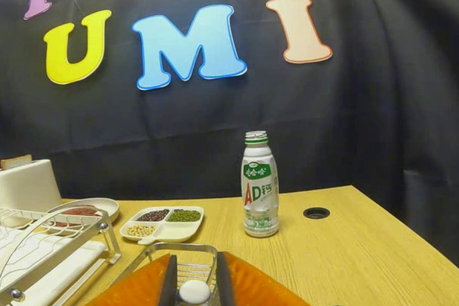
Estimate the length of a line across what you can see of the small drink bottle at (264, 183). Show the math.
Actual size ≈ 5.8 cm
Edge pixels: (241, 185), (278, 183)
Size in pixels = √((278 − 241)² + (185 − 183)²) = 37 px
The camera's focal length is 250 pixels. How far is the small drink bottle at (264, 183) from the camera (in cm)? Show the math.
Distance = focal length × actual size / size in pixels = 250 × 5.8 / 37 = 39.2 cm
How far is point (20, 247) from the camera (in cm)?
35.0
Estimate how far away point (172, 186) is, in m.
0.759
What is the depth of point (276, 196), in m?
0.389
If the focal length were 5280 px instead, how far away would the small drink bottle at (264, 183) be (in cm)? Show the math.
Distance = focal length × actual size / size in pixels = 5280 × 5.8 / 37 = 827.7 cm
